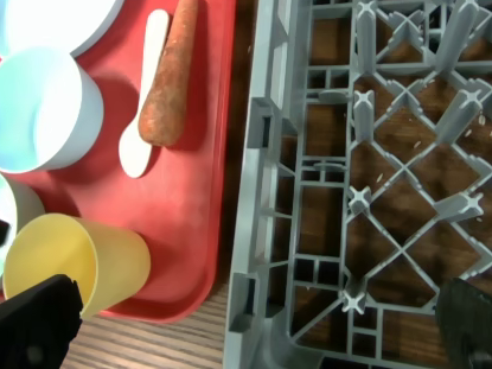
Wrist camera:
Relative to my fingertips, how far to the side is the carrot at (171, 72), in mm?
71 millimetres left
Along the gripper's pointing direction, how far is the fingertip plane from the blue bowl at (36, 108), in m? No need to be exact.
0.29 metres
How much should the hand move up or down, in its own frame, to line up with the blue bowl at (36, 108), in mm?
46 millimetres down
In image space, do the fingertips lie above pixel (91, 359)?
Yes
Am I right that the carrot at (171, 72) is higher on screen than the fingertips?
Yes
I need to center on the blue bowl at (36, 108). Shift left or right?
Left
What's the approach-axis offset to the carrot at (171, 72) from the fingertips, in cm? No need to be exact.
24 centimetres
